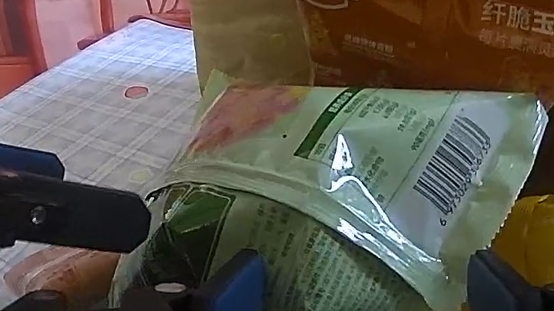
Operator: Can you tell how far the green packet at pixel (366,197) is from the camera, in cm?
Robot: 15.1 cm
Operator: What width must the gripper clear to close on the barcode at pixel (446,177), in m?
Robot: 0.014 m
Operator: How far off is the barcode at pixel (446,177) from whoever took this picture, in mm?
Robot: 162 mm
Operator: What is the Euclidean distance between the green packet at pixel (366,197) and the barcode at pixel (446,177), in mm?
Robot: 26 mm
